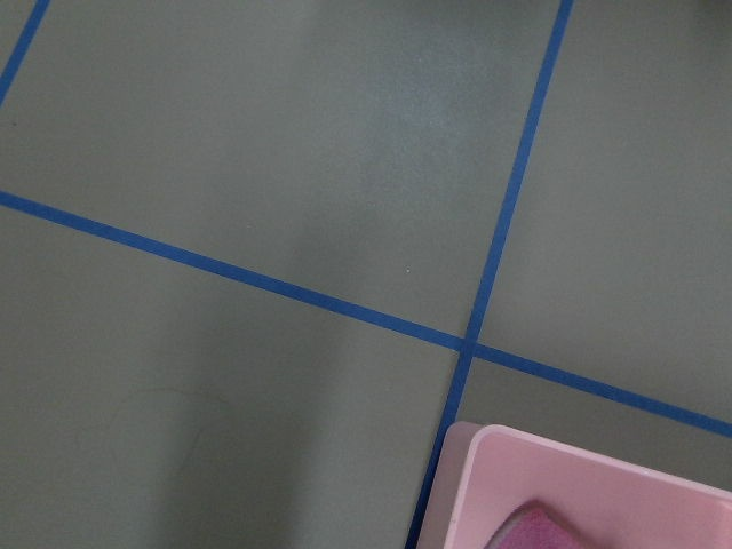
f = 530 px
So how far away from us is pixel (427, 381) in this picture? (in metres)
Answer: 0.388 m
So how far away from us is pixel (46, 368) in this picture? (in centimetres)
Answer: 37.7 cm
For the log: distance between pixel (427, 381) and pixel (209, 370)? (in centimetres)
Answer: 15.8 cm
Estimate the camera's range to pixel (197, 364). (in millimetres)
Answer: 382 mm
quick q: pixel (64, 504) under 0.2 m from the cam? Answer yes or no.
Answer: no
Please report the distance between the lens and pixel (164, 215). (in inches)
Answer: 15.6 in
